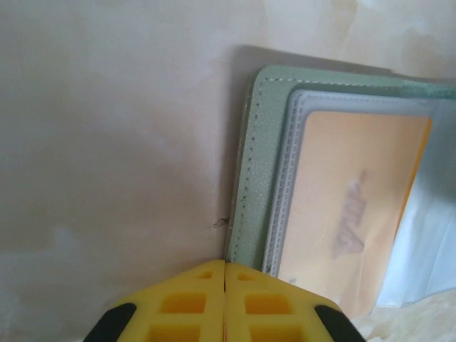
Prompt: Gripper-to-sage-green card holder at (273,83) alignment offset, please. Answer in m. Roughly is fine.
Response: 0.01 meters to the right; 0.06 meters up

